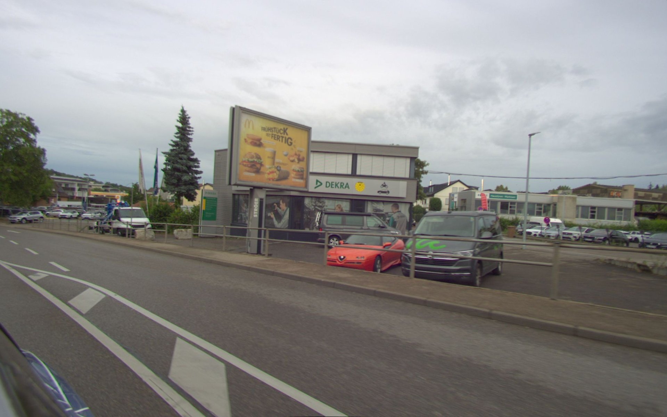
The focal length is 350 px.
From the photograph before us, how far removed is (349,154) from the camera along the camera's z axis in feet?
72.9

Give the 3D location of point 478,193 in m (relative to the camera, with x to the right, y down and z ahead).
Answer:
(25.80, -2.37, 59.57)

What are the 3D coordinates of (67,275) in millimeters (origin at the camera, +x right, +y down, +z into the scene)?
(-6272, 1592, 8319)

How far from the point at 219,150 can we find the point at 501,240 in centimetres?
2605

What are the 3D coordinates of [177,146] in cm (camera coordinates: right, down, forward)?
(-1479, -578, 3401)

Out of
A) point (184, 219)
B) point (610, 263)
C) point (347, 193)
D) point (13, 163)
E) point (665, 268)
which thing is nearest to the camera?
point (665, 268)

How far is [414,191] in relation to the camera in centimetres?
2229

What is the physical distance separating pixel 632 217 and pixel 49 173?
9447 cm

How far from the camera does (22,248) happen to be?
15193mm

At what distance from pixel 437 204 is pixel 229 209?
5837 centimetres

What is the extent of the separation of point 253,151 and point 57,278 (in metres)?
7.22

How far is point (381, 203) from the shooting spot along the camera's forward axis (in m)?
22.4

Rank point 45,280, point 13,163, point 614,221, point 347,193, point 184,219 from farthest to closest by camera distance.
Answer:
point 614,221 → point 13,163 → point 184,219 → point 347,193 → point 45,280

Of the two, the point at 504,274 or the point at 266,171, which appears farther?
the point at 266,171

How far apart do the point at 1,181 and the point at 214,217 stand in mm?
41406

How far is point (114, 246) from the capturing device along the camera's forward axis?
52.9 feet

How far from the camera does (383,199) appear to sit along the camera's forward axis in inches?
876

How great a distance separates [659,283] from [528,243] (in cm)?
696

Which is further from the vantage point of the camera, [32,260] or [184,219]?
[184,219]

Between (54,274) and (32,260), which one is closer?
(54,274)

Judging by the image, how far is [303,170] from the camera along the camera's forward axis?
15.1 m

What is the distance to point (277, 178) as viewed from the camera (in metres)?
14.0

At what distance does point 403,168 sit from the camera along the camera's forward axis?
73.4ft
